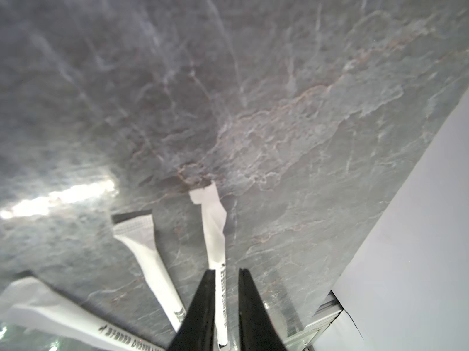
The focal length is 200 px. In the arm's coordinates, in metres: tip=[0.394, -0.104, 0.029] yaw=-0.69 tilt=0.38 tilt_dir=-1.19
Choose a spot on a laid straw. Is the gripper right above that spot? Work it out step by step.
Laid straw: pixel (213, 230)
Where the gripper would land: (218, 259)
Gap right in the image ≈ -0.002 m
Gap up in the image ≈ 0.022 m
Image right, in the arm's axes = (cos(yaw), sin(yaw)) = (cos(-0.69), sin(-0.69)) = (0.771, -0.637)
Image up, in the arm's axes = (-sin(yaw), cos(yaw)) = (0.637, 0.771)
Move = gap right · image right + gap up · image up = -0.002 · (0.771, -0.637) + 0.022 · (0.637, 0.771) = (0.012, 0.018) m
Goal = tip + move = (0.394, -0.104) + (0.012, 0.018) = (0.406, -0.086) m
Length of the move = √(0.012² + 0.018²) = 0.022 m
Lined up (within 0.02 m)? 0.022 ≥ 0.02, so no
